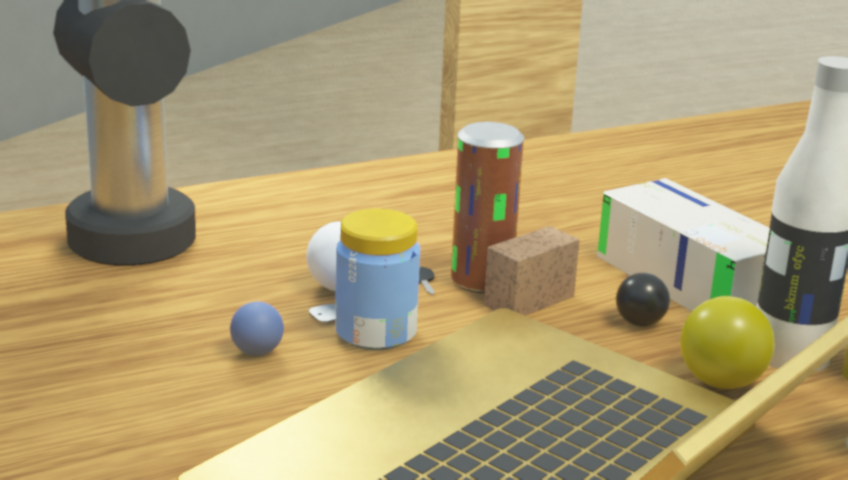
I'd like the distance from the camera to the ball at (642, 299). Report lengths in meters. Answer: about 1.006 m
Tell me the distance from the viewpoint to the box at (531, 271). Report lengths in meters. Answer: about 1.025 m
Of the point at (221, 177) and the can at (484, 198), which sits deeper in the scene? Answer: the point at (221, 177)
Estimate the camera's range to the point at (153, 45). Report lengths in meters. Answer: about 1.037 m
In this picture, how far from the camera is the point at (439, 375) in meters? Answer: about 0.923 m
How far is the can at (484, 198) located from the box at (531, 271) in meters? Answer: about 0.069 m
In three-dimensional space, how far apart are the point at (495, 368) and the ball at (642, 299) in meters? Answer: about 0.145 m
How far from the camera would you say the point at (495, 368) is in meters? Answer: about 0.935 m
